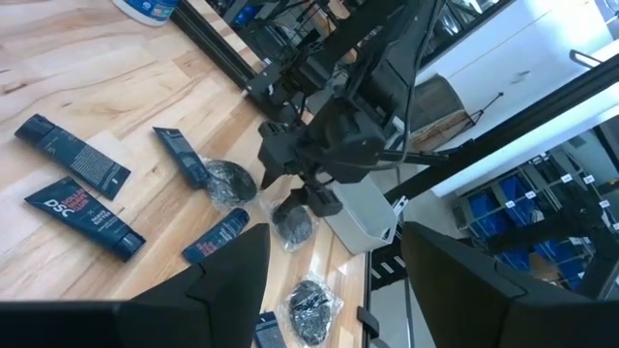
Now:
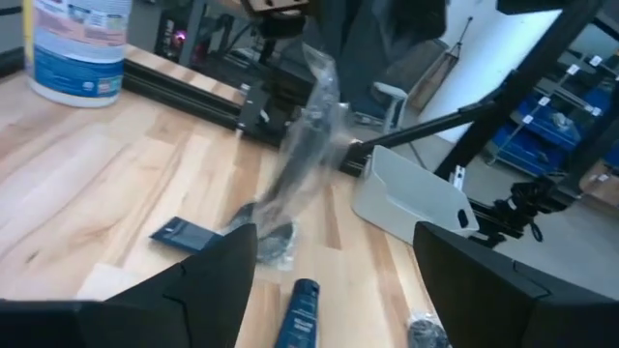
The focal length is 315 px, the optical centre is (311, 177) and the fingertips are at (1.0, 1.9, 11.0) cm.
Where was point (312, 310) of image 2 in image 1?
[237, 230]
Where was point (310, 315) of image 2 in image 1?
[234, 232]
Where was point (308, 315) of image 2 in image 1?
[232, 231]
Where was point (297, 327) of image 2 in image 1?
[221, 234]
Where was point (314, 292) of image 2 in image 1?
[244, 220]
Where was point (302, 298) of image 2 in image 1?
[233, 219]
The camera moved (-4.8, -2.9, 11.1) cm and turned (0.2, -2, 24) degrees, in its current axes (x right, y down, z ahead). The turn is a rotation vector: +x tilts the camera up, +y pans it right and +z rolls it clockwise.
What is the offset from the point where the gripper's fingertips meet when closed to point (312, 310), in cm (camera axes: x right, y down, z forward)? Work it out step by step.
Same point in image 1: (237, 230)
Lens distortion: small
With the camera's turn undone = (237, 230) rotated by (-0.2, 2, -24) degrees = (276, 254)
Disparity in y = 254 − 310 = -56 px
Pixels from centre = 254 − 177 = 77 px
Depth = (focal length × move down − pixels from centre × move ahead) / disparity = (315 × (-2.9) − 77 × 11.1) / (-56) = (-913.5 − 854.7) / (-56) = -1768.2 / (-56) = 31.6 cm
Right of the camera ≈ 0.1 cm
Down from the camera ≈ 13.5 cm
From the fingertips = (right, down, depth) − fingertips = (0.1, 13.5, 31.6) − (1.0, 1.9, 11.0) = (-0.9, 11.6, 20.6) cm
Is that point where the fingertips would close? no
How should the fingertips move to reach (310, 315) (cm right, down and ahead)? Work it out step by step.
Same point in image 1: (234, 232)
Lens distortion: small
With the camera's turn undone = (234, 232) rotated by (-0.2, 2, -24) degrees = (274, 257)
Disparity in y = 257 − 315 = -58 px
Pixels from centre = 257 − 177 = 80 px
Depth = (focal length × move down − pixels from centre × move ahead) / disparity = (315 × (-2.9) − 80 × 11.1) / (-58) = (-913.5 − 888) / (-58) = -1801.5 / (-58) = 31.1 cm
Right of the camera = (x − centre x) × depth / focal length = (310 − 311) × 31.1 / 315 = -0.1 cm
Down from the camera = (y − centre y) × depth / focal length = (315 − 177) × 31.1 / 315 = 13.6 cm
From the fingertips = (right, down, depth) − fingertips = (-0.1, 13.6, 31.1) − (1.0, 1.9, 11.0) = (-1.1, 11.7, 20.1) cm
Is that point where the fingertips would close? no
